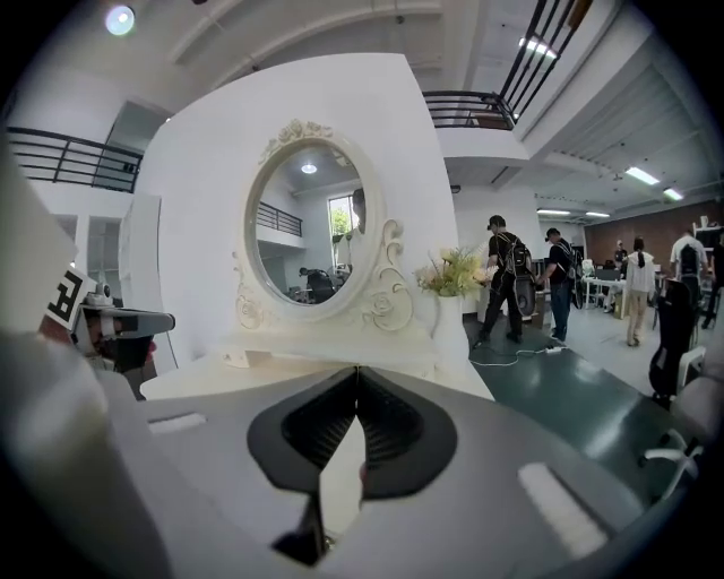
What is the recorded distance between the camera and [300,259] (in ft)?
1.851

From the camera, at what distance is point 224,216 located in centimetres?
57.7

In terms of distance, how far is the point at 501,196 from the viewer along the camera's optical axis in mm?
2368

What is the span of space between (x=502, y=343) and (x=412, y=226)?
2.473m

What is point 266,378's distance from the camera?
0.437 m

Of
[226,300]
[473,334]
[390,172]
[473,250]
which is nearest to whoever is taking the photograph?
[473,250]

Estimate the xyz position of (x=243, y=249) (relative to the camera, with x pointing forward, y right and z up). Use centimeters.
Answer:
(56.2, -43.1, 13.2)

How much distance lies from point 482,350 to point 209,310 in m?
2.636

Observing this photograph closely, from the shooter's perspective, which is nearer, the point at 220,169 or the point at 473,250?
the point at 473,250

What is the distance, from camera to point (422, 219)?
1.486 ft

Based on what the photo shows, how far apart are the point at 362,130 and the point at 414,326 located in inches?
25.00

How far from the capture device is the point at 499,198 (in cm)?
238.5

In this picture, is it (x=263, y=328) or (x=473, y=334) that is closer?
(x=263, y=328)

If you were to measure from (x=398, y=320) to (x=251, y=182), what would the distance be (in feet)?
2.356

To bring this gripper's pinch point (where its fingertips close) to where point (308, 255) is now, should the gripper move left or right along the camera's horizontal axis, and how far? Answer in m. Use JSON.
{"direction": "left", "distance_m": 0.164}

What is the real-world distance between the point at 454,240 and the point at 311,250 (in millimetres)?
444

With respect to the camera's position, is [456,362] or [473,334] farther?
[473,334]

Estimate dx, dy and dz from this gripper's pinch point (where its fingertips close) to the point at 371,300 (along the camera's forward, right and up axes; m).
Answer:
(0.372, 0.042, 0.009)

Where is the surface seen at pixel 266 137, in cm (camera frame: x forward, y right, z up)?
(50.6, -37.0, 58.8)

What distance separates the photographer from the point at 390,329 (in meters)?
0.474

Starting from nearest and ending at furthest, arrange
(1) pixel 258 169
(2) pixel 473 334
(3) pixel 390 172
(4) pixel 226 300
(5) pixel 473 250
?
(5) pixel 473 250 < (3) pixel 390 172 < (1) pixel 258 169 < (4) pixel 226 300 < (2) pixel 473 334

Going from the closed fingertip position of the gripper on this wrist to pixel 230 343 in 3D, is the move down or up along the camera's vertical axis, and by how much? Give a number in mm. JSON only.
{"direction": "down", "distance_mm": 149}

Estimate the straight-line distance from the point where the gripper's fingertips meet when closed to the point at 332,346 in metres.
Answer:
0.362

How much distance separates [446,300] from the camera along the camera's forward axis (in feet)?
1.327

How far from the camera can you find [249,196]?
54.6 cm

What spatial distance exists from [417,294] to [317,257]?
0.334 meters

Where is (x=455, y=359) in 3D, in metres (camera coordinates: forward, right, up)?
(0.381, 0.244, -0.189)
